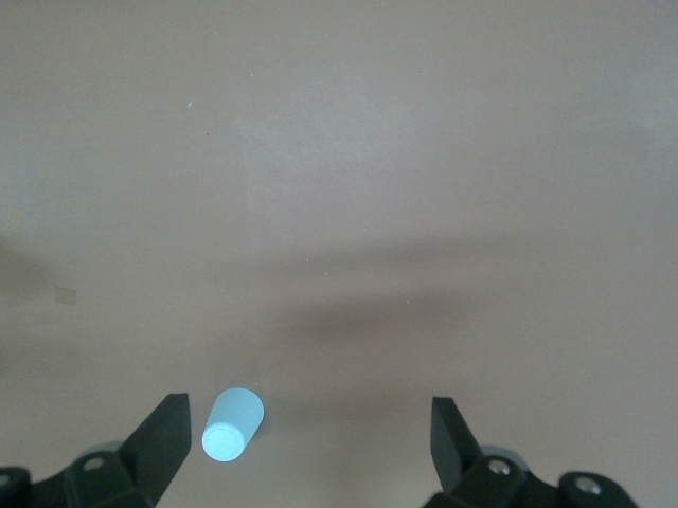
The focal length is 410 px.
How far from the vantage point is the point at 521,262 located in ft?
1.883

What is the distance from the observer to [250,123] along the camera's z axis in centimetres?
54.7

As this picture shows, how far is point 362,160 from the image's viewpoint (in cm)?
55.4

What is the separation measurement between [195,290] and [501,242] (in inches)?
17.22

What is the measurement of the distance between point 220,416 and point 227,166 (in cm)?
33.4

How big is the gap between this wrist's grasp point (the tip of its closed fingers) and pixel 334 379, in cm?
45.8

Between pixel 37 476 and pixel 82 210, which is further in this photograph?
pixel 37 476

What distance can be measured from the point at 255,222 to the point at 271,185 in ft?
0.183

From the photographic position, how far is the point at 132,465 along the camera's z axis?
0.371ft

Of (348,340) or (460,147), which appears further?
(348,340)

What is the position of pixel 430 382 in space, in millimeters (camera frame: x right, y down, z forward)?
(131, 188, 605)

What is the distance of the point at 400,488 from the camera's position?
63.3cm

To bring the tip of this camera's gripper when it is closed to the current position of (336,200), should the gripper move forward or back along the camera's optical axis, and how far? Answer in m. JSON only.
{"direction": "forward", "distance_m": 0.399}

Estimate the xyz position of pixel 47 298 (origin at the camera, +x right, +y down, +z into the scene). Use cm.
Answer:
(-42.8, 6.3, 58.9)

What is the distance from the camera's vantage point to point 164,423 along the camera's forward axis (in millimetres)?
129

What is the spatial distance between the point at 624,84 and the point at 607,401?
0.452 m

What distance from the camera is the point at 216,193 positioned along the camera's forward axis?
563mm

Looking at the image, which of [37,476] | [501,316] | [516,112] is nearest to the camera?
[516,112]

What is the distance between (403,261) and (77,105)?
48.9cm

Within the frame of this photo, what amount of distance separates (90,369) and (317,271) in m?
0.373

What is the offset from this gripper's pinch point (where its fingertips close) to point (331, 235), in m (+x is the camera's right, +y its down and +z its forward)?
(-0.004, -0.088, 0.407)

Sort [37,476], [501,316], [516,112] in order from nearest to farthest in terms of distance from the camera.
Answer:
[516,112] < [501,316] < [37,476]

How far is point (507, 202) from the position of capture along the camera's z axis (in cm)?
56.1

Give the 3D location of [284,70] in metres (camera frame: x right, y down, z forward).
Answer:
(-0.075, -0.244, 0.536)

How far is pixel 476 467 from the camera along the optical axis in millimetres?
106

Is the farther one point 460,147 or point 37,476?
point 37,476

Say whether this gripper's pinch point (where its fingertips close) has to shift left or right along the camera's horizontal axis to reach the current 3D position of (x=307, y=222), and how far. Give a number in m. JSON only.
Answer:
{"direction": "left", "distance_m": 0.036}
